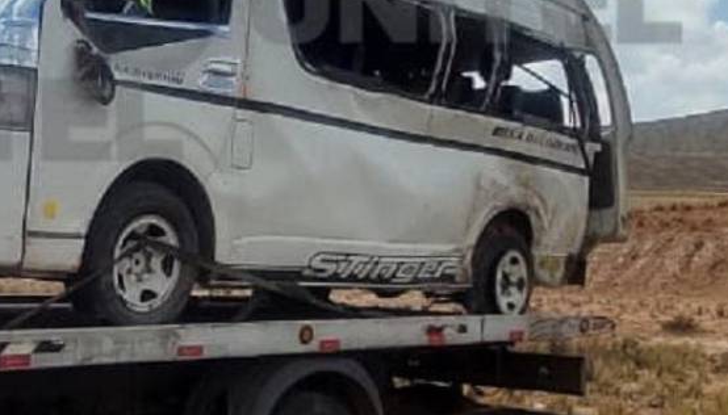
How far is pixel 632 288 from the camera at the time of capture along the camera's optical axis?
37.6m

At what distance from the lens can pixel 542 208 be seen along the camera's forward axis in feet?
36.3

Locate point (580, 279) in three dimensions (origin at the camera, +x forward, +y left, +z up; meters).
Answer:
(11.88, -1.58, -0.52)

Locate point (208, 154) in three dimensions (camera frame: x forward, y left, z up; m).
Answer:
(8.23, 0.79, 0.27)

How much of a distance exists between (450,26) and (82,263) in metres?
3.46

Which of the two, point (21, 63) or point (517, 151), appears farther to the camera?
point (517, 151)

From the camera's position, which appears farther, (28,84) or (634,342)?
(634,342)

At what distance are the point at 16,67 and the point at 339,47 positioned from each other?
2.54 meters

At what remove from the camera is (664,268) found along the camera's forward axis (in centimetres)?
3832

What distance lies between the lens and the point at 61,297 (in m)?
7.59

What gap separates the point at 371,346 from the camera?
932 centimetres

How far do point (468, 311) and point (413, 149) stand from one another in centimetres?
152

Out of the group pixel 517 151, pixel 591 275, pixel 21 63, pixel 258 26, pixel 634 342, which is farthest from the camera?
pixel 591 275

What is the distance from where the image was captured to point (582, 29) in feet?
38.5

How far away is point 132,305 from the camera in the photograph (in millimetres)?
7985

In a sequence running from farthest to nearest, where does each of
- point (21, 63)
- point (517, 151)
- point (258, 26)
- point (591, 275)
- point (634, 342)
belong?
point (591, 275) > point (634, 342) > point (517, 151) > point (258, 26) > point (21, 63)

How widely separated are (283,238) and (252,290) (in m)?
0.56

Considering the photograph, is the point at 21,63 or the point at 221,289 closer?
the point at 21,63

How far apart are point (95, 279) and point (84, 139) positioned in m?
0.68

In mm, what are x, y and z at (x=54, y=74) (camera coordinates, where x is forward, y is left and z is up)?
(7422, 1420, 612)

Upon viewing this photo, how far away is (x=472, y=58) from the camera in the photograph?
34.6ft

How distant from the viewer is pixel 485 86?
10.6m

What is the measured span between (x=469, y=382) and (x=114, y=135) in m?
4.03
